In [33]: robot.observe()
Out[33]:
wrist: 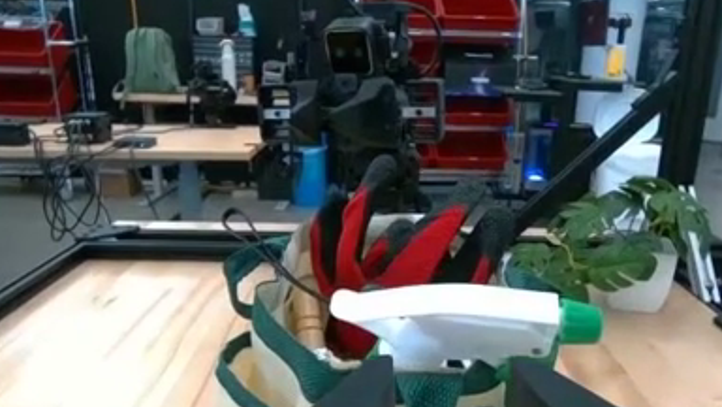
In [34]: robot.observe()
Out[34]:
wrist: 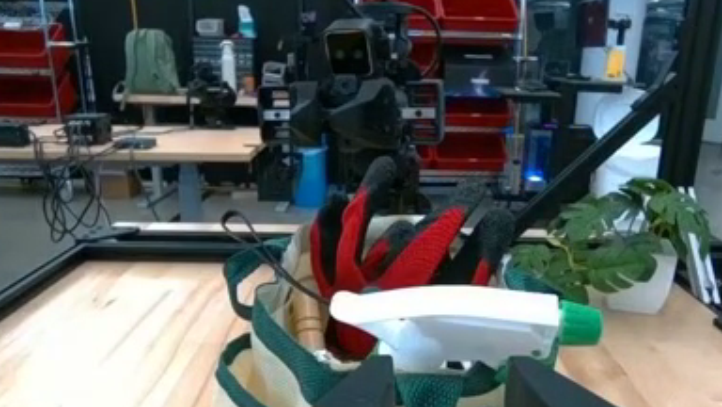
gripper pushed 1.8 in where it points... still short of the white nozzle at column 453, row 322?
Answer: Yes.
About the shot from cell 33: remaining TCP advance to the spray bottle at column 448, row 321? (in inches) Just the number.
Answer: 3.7
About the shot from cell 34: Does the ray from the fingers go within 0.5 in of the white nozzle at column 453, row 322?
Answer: No.
